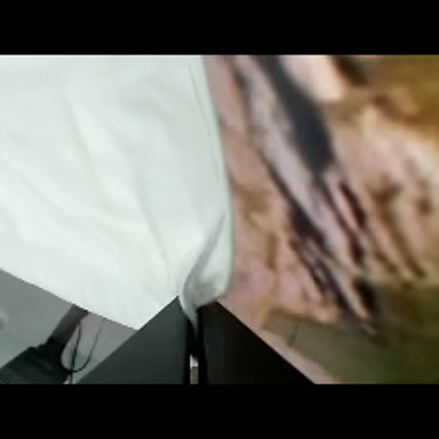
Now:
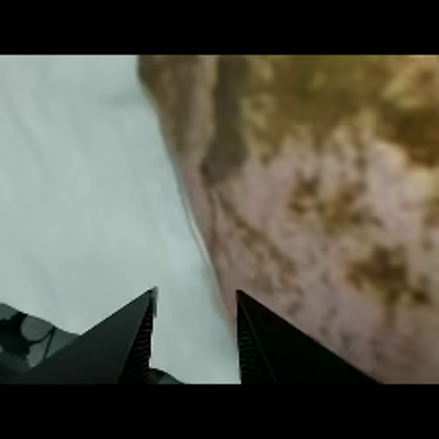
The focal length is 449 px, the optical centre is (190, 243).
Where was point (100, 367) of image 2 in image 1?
on the gripper
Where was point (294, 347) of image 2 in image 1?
on the gripper
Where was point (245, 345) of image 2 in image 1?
on the gripper
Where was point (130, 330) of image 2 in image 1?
on the gripper
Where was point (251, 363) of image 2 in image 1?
on the gripper
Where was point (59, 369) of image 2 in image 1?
on the gripper
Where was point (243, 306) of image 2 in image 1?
on the gripper
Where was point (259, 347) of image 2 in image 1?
on the gripper
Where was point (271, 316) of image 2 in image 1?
on the gripper
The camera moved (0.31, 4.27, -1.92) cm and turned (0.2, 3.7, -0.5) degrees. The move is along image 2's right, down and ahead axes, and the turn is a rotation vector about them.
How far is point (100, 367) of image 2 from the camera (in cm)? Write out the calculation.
Match in image 1: it moves with the camera, so can't triangulate
Depth by eye ~ 12.8 cm
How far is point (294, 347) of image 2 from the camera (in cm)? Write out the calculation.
Match in image 1: it moves with the camera, so can't triangulate
Depth by eye ~ 14.0 cm
